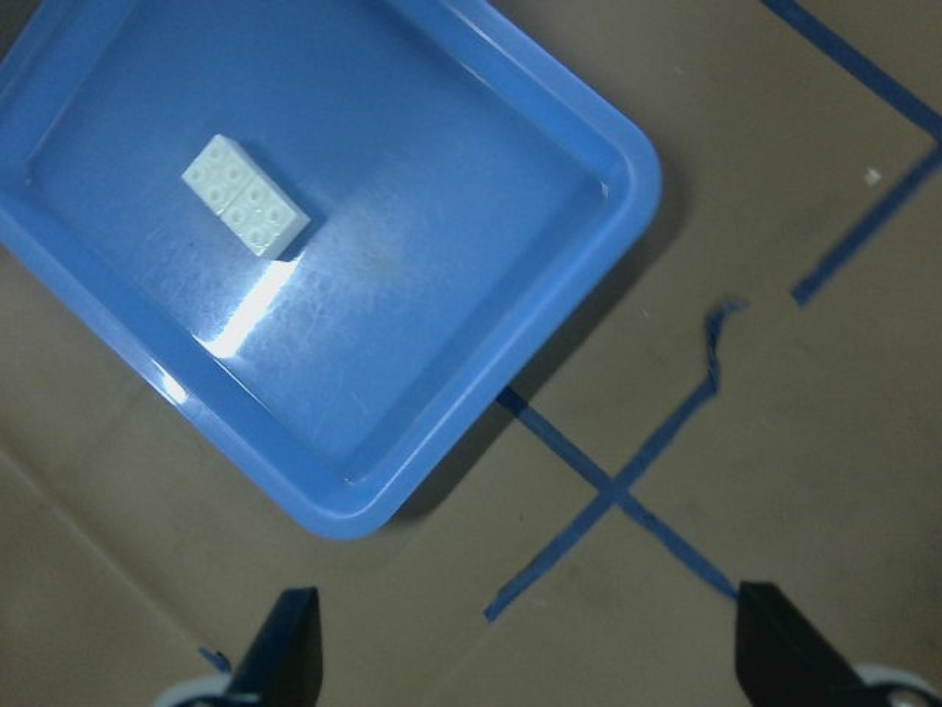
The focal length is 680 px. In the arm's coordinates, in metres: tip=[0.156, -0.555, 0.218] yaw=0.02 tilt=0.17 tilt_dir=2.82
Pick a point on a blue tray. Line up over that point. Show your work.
Blue tray: pixel (473, 187)
Going straight down, the gripper lands at: (562, 445)
Error right in the picture ~ -0.046 m
Error up in the picture ~ 0.141 m
Picture right, in the arm's axes = (cos(yaw), sin(yaw)) = (cos(0.02), sin(0.02)) = (1.000, 0.020)
Picture up, in the arm's axes = (-sin(yaw), cos(yaw)) = (-0.020, 1.000)
Move = error right * picture right + error up * picture up = -0.046 * (1.000, 0.020) + 0.141 * (-0.020, 1.000) = (-0.049, 0.140) m
Goal = tip + move = (0.156, -0.555) + (-0.049, 0.140) = (0.107, -0.415) m
Length of the move = sqrt((-0.049)**2 + 0.140**2) = 0.148 m
Lined up already (within 0.02 m)? 0.148 >= 0.02, so no
